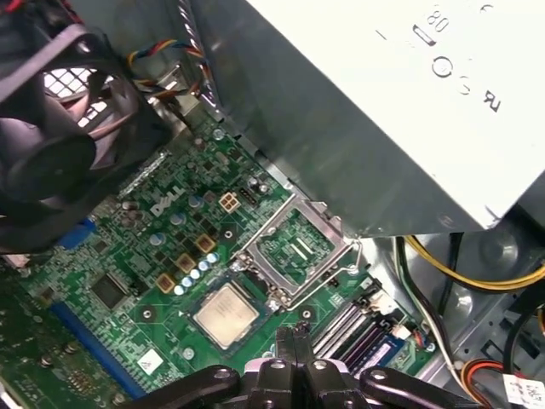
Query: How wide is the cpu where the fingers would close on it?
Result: Somewhere near 34 mm.
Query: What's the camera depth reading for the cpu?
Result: Its depth is about 219 mm.
